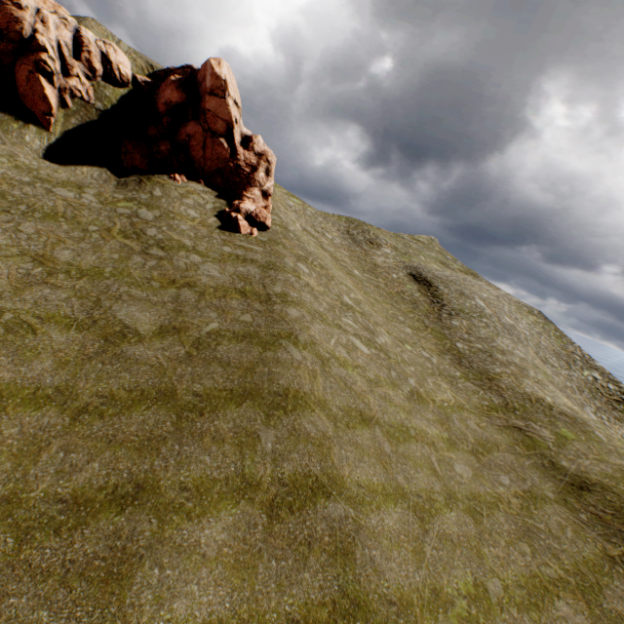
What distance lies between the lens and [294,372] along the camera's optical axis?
44.1 ft

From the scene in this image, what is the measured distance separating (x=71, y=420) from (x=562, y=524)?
2010 cm

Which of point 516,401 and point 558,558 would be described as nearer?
point 558,558

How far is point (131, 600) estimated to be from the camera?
277 inches

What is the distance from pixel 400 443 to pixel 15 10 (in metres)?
30.4

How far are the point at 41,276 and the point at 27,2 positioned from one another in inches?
707

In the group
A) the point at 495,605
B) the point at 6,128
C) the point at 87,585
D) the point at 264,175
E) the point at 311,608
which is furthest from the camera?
the point at 264,175

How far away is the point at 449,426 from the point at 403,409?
3.72m

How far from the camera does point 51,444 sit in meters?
9.02

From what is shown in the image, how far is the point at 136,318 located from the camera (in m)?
13.2

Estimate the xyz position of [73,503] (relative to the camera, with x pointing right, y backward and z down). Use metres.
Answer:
(-6.24, -8.17, 5.02)

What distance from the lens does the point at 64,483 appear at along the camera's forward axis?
845cm

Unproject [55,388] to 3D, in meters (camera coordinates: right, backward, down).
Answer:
(-8.37, -10.16, 2.49)

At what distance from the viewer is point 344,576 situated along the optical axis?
29.5 ft

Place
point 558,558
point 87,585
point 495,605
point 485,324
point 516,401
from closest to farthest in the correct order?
point 87,585
point 495,605
point 558,558
point 516,401
point 485,324

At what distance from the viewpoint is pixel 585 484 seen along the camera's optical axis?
16375 mm

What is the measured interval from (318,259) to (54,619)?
21.4m

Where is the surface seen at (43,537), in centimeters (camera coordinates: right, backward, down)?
(-647, -751, 543)

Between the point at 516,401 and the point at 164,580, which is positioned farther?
the point at 516,401

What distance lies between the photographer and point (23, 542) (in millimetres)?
7344

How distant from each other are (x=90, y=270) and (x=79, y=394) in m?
6.47

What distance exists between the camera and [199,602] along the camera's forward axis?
7.47 metres

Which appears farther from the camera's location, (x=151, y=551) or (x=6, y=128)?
(x=6, y=128)
